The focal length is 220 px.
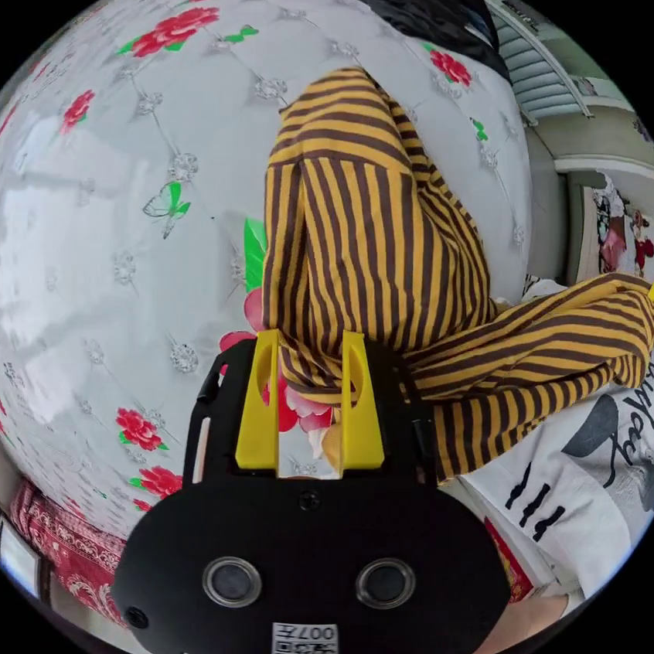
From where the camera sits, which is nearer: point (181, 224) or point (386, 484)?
point (386, 484)

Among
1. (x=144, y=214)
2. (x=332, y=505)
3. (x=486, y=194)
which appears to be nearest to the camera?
(x=332, y=505)

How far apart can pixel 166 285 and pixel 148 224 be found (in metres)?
0.053

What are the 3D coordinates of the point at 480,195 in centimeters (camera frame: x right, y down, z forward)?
(15.0, -12.8, 15.8)

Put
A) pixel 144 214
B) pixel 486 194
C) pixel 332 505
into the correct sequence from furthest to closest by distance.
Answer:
1. pixel 486 194
2. pixel 144 214
3. pixel 332 505

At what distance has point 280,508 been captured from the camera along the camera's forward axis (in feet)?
0.139

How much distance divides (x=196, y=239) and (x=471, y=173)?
9.86 inches

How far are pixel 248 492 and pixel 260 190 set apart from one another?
172mm

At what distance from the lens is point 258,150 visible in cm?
12.5

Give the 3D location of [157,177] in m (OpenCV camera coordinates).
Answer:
(-0.132, -0.120, 0.114)

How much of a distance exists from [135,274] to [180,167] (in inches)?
3.66

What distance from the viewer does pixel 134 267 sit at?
5.10 inches

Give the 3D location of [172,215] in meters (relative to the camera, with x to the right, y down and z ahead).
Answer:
(-0.116, -0.086, 0.126)

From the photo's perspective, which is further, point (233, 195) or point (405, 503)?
point (233, 195)

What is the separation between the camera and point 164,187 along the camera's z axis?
0.389ft

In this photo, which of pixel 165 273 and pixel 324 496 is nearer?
pixel 324 496

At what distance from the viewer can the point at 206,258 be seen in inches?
5.53

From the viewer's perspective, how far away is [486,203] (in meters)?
0.162

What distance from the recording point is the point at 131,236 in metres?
0.122

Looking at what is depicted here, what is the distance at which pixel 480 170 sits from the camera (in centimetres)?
15.2

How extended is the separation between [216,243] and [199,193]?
0.140 feet

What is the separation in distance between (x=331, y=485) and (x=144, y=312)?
186 mm

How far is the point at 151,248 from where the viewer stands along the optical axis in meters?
0.129
